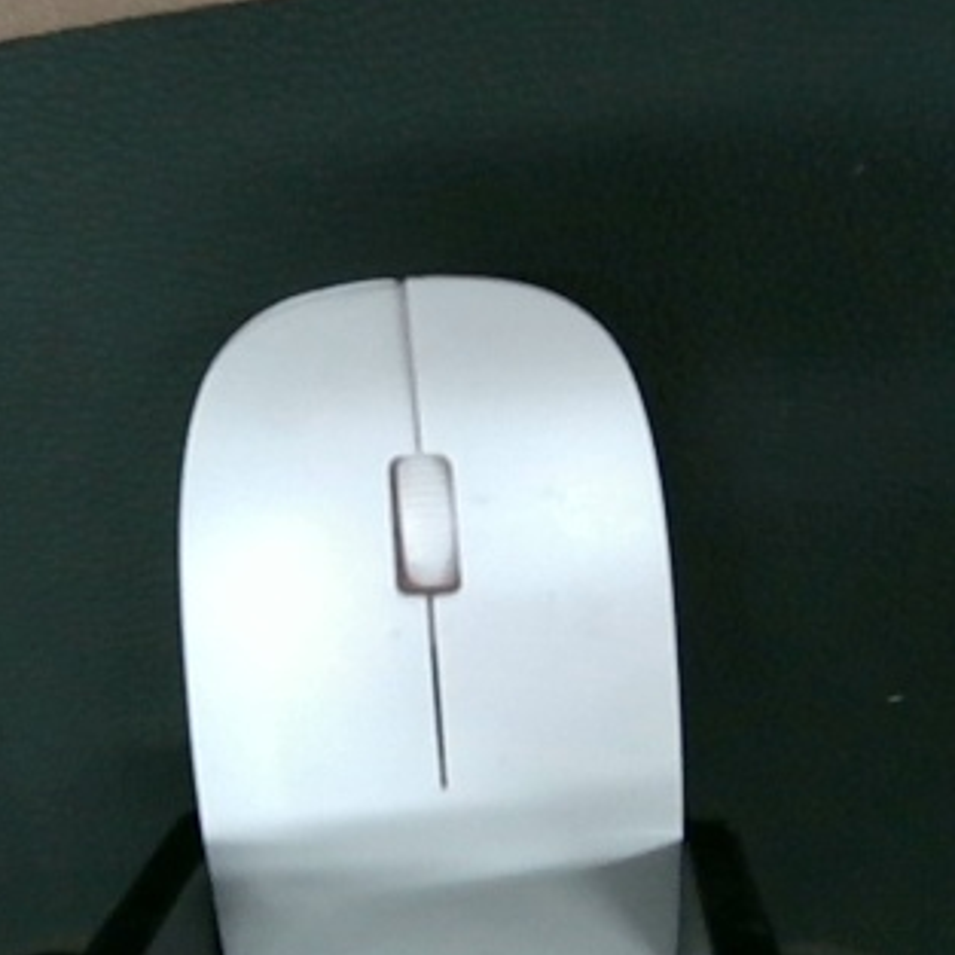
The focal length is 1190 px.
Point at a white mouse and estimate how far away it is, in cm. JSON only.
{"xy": [434, 706], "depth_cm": 14.0}
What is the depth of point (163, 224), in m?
0.155
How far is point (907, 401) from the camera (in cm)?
16.3
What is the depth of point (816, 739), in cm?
17.3
